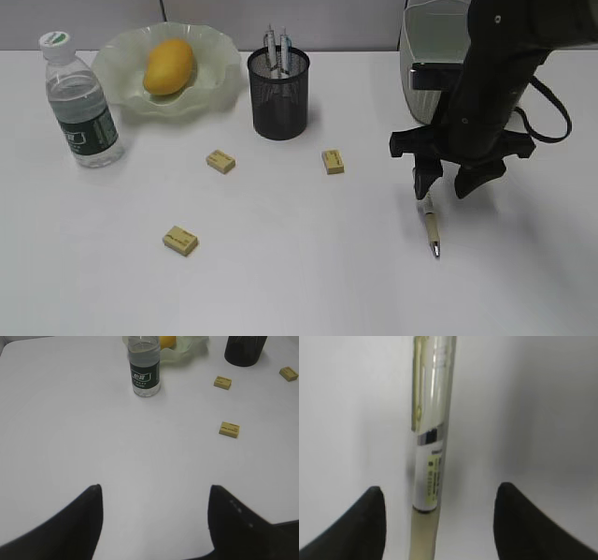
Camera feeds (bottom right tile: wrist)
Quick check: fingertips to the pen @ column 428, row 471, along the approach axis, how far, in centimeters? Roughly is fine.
2 cm
